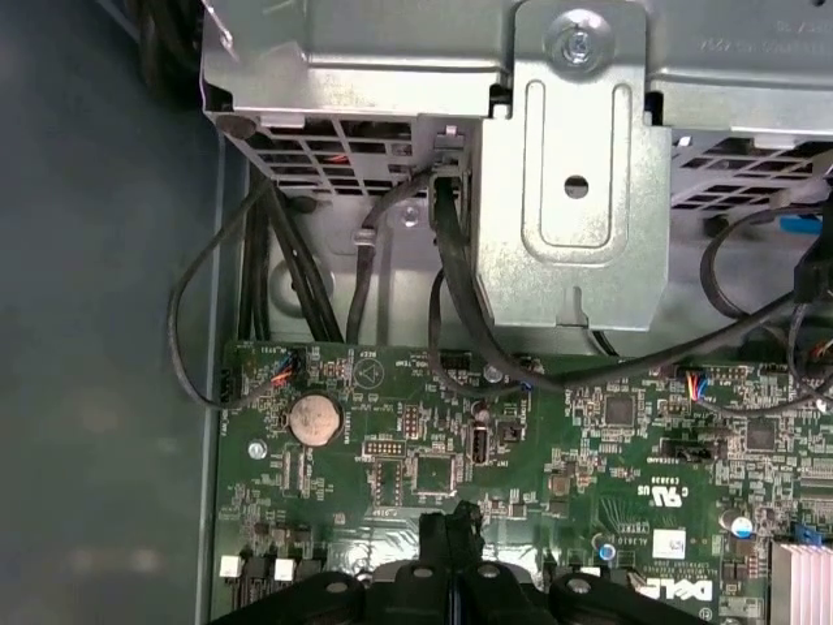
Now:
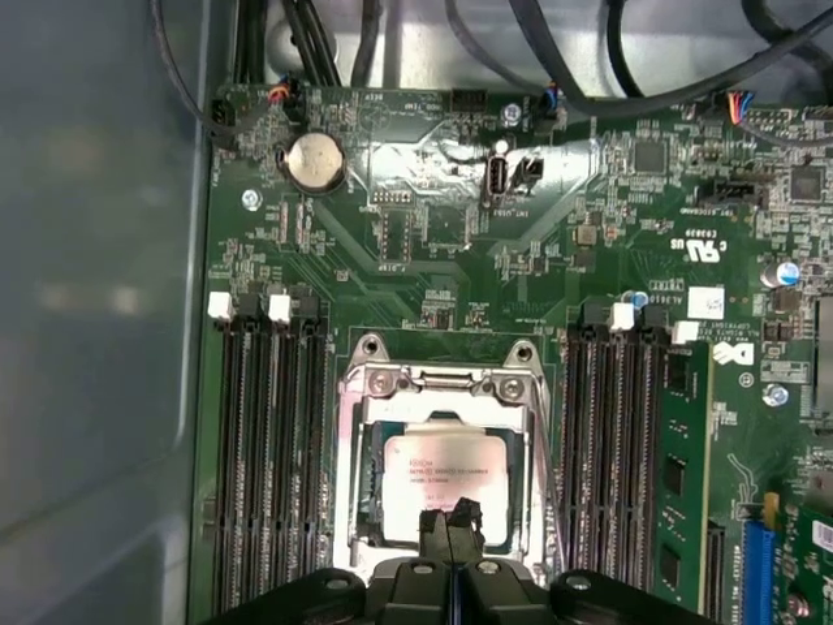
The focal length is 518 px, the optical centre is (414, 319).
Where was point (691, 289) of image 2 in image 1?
[656, 532]
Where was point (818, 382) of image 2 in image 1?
[771, 616]
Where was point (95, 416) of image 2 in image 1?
out of view
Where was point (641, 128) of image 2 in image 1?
[611, 384]
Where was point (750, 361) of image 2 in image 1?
[709, 597]
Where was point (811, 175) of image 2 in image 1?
[765, 427]
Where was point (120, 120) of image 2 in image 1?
[143, 460]
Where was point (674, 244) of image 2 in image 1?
[641, 490]
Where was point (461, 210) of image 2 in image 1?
[447, 460]
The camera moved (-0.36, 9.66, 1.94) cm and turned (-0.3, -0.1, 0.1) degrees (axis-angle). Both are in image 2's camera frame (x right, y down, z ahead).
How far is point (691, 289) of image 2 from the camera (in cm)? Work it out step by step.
Same point in image 1: (656, 532)
Lens distortion: small
Without the rotation = (656, 532) rotated by (0.3, 0.1, -0.1) degrees = (657, 529)
Disparity in y = 529 - 289 = 240 px
Pixels from centre = 529 - 319 = 210 px
Depth = (focal length * move down - pixels from centre * move ahead) / disparity = (518 * 9.66 - 210 * 1.94) / 240 = (5003.88 - 407.4) / 240 = 4596.48 / 240 = 19.2 cm
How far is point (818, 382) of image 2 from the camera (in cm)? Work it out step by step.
Same point in image 1: (771, 616)
Lens distortion: small
Without the rotation = (771, 616) rotated by (0.3, 0.1, -0.1) degrees = (772, 612)
Disparity in y = 612 - 382 = 230 px
Pixels from centre = 612 - 319 = 293 px
Depth = (focal length * move down - pixels from centre * move ahead) / disparity = (518 * 9.66 - 293 * 1.94) / 230 = (5003.88 - 568.42) / 230 = 4435.46 / 230 = 19.3 cm
